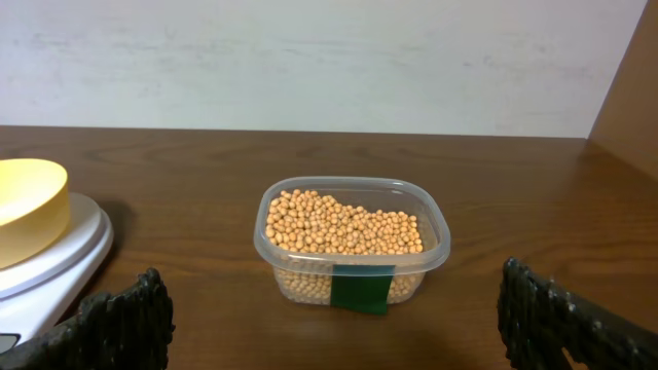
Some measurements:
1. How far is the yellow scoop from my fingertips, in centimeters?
It's 28.0 cm.
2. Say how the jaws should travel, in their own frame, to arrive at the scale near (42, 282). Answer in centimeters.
Move 23.1 cm to the left, 11.3 cm down and 13.7 cm forward.
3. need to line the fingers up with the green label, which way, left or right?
Right.
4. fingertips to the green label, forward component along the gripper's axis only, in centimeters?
Roughly 13.8 cm ahead of the tips.
